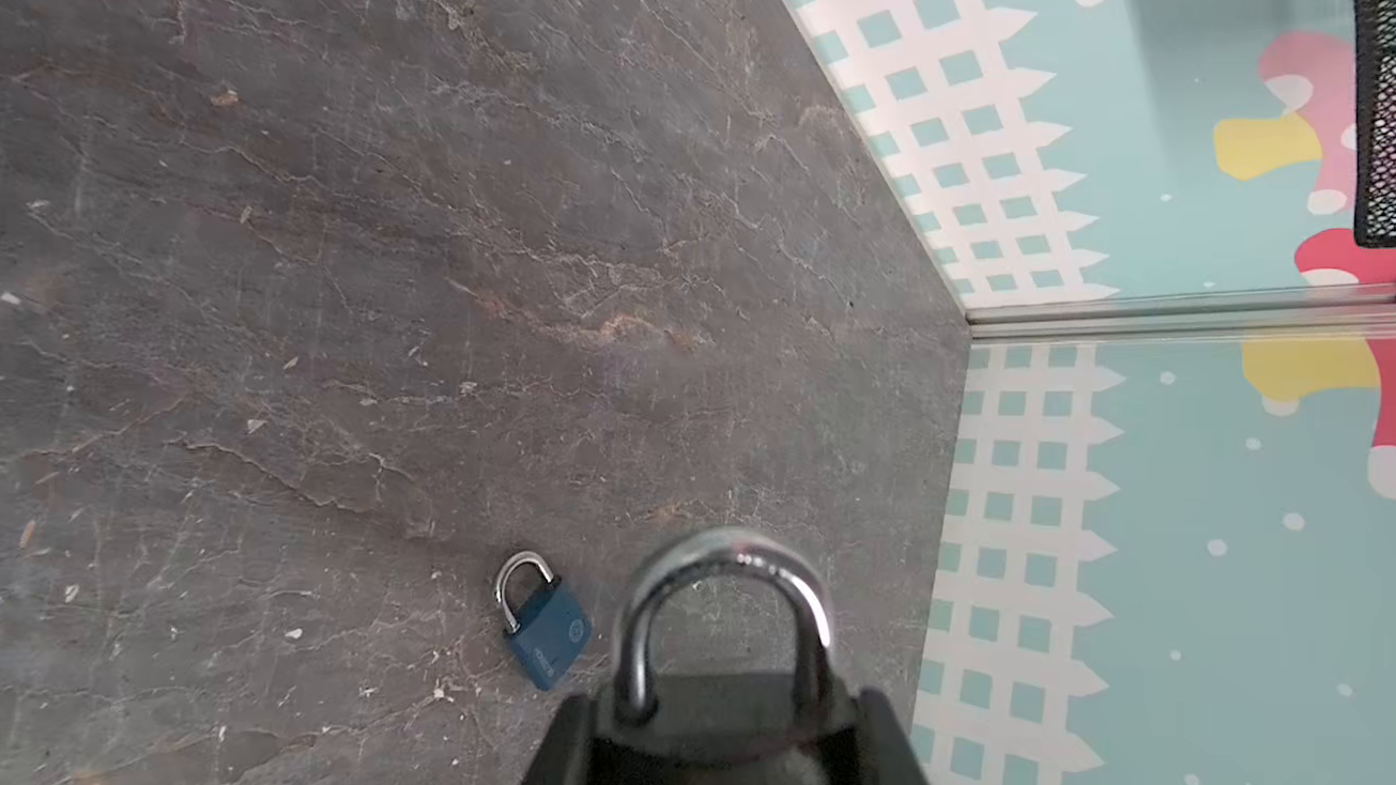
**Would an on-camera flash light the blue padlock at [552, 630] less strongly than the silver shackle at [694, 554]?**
yes

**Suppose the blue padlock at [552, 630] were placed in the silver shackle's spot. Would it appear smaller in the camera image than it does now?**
no

